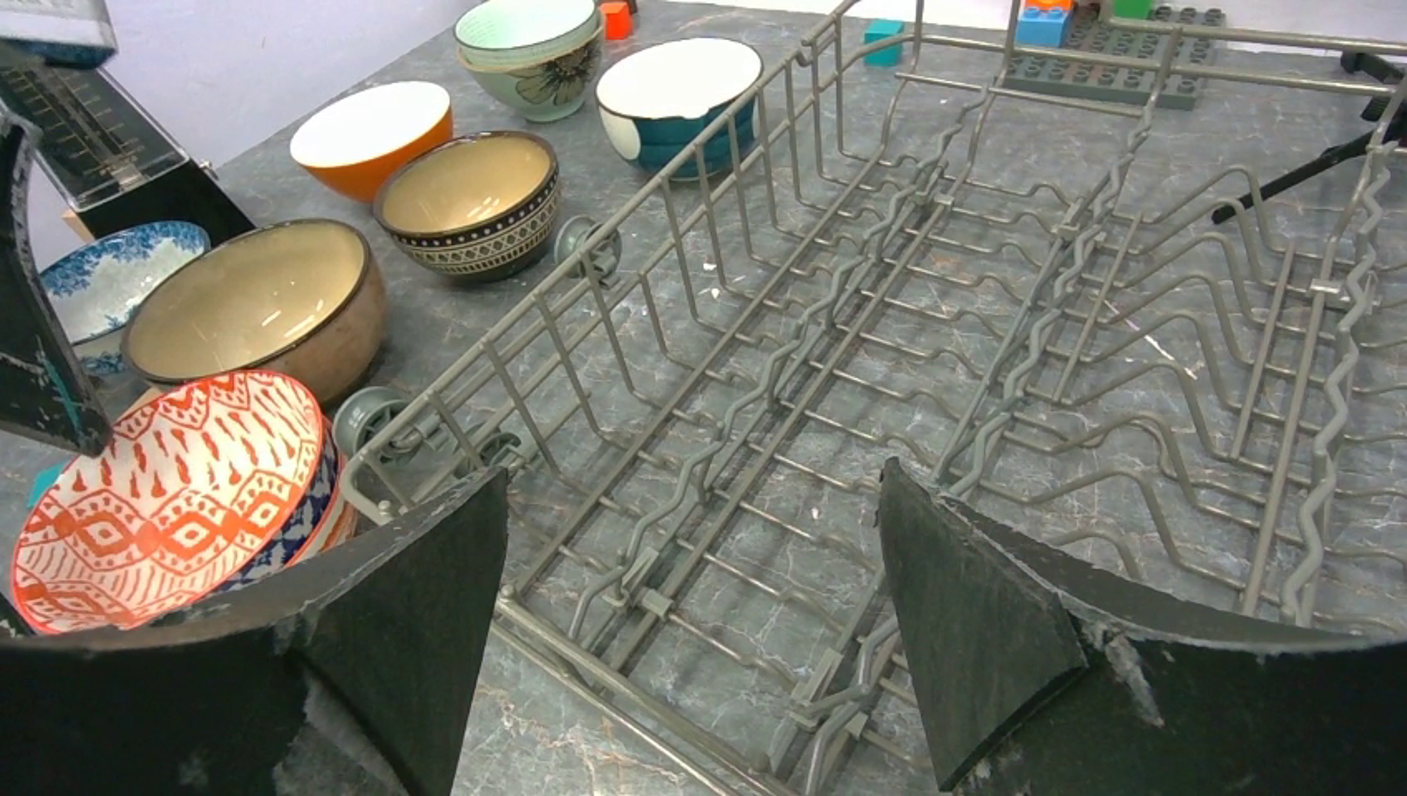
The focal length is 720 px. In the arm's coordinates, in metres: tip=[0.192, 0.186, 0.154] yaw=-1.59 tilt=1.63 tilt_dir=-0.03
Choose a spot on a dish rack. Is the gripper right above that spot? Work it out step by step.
Dish rack: pixel (871, 302)
Spot straight below the gripper: (760, 719)
Error right in the image ≈ 0.072 m
Error up in the image ≈ 0.208 m
Image right, in the arm's axes = (cos(yaw), sin(yaw)) = (cos(-1.59), sin(-1.59)) = (-0.019, -1.000)
Image up, in the arm's axes = (-sin(yaw), cos(yaw)) = (1.000, -0.019)
Move = error right · image right + error up · image up = 0.072 · (-0.019, -1.000) + 0.208 · (1.000, -0.019) = (0.207, -0.076) m
Target = tip + move = (0.192, 0.186) + (0.207, -0.076) = (0.399, 0.110) m
Distance to move = √(0.207² + (-0.076)²) = 0.221 m
Lined up (within 0.02 m)? 0.221 ≥ 0.02, so no
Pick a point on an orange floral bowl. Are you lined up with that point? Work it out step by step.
Orange floral bowl: pixel (158, 513)
Spot straight below the gripper: (760, 719)
Error right in the image ≈ -0.252 m
Error up in the image ≈ 0.083 m
Image right, in the arm's axes = (cos(yaw), sin(yaw)) = (cos(-1.59), sin(-1.59)) = (-0.019, -1.000)
Image up, in the arm's axes = (-sin(yaw), cos(yaw)) = (1.000, -0.019)
Move = error right · image right + error up · image up = -0.252 · (-0.019, -1.000) + 0.083 · (1.000, -0.019) = (0.088, 0.250) m
Target = tip + move = (0.192, 0.186) + (0.088, 0.250) = (0.280, 0.436) m
Distance to move = √(0.088² + 0.250²) = 0.265 m
Lined up (within 0.02 m)? 0.265 ≥ 0.02, so no
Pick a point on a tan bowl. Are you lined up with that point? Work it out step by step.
Tan bowl: pixel (271, 305)
Spot straight below the gripper: (760, 719)
Error right in the image ≈ -0.275 m
Error up in the image ≈ 0.240 m
Image right, in the arm's axes = (cos(yaw), sin(yaw)) = (cos(-1.59), sin(-1.59)) = (-0.019, -1.000)
Image up, in the arm's axes = (-sin(yaw), cos(yaw)) = (1.000, -0.019)
Move = error right · image right + error up · image up = -0.275 · (-0.019, -1.000) + 0.240 · (1.000, -0.019) = (0.245, 0.270) m
Target = tip + move = (0.192, 0.186) + (0.245, 0.270) = (0.437, 0.456) m
Distance to move = √(0.245² + 0.270²) = 0.365 m
Lined up (within 0.02 m)? 0.365 ≥ 0.02, so no
